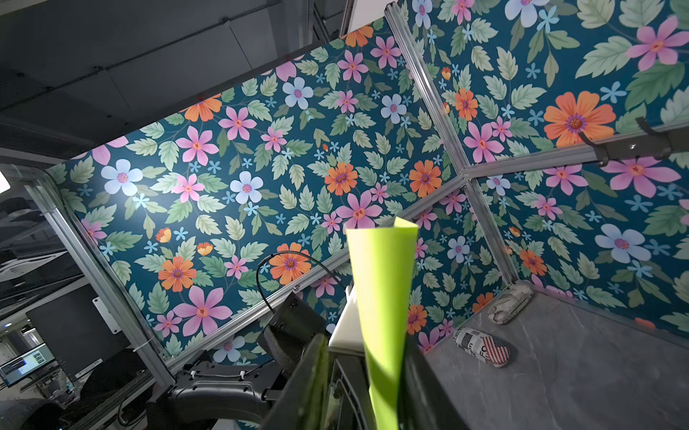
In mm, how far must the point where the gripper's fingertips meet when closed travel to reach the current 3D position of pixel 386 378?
22

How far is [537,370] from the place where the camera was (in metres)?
0.556

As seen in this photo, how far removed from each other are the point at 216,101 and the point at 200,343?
62.1 centimetres

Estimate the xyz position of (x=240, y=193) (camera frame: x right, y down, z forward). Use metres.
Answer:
(-0.329, -0.044, 0.688)

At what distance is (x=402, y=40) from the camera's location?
0.768m

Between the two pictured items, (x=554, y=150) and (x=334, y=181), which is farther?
(x=334, y=181)

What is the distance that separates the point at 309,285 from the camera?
745mm

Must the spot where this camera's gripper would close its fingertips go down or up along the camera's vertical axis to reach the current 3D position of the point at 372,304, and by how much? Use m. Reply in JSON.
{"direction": "up", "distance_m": 0.024}

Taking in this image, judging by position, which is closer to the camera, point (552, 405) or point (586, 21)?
point (586, 21)

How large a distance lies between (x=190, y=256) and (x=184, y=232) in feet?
0.209

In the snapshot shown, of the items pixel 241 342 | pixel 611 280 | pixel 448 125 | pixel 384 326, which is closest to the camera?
pixel 384 326

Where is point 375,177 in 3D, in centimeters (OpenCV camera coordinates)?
(6.5, -9.8, 78.0)

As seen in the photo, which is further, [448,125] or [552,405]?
[448,125]

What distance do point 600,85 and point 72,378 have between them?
1.313m

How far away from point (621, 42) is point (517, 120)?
0.719 feet

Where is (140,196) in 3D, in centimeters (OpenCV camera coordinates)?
(-56.4, -3.1, 63.0)

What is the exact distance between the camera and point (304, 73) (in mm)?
712

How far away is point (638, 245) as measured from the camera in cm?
49.2

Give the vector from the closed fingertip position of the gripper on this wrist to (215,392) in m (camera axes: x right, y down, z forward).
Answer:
(-0.203, 0.196, 0.252)

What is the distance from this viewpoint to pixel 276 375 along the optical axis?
327mm

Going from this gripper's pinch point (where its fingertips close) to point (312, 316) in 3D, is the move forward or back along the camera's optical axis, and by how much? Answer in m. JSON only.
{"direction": "forward", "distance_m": 0.191}

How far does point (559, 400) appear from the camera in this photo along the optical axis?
487 mm

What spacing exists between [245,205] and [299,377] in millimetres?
694

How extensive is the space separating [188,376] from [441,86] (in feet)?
2.925

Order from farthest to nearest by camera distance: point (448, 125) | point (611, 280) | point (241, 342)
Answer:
point (448, 125) → point (241, 342) → point (611, 280)

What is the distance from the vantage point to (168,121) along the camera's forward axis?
2.094 ft

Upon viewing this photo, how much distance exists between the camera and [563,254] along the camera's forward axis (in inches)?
25.94
